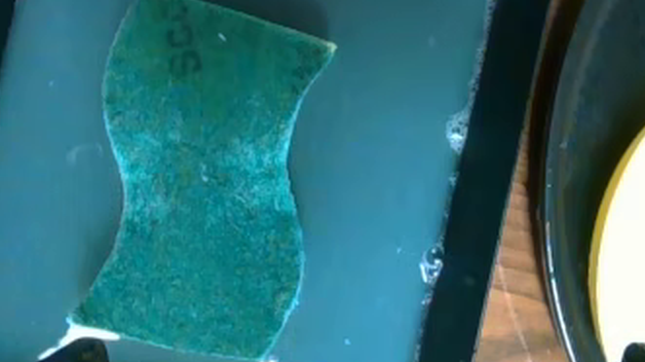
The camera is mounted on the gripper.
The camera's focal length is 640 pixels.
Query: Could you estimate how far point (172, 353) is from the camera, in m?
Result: 0.242
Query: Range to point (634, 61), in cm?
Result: 26.2
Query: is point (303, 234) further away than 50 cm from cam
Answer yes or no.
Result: No
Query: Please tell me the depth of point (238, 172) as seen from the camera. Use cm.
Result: 23.5
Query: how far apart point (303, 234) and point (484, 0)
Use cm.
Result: 11.8
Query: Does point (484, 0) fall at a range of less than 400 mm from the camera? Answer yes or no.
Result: Yes
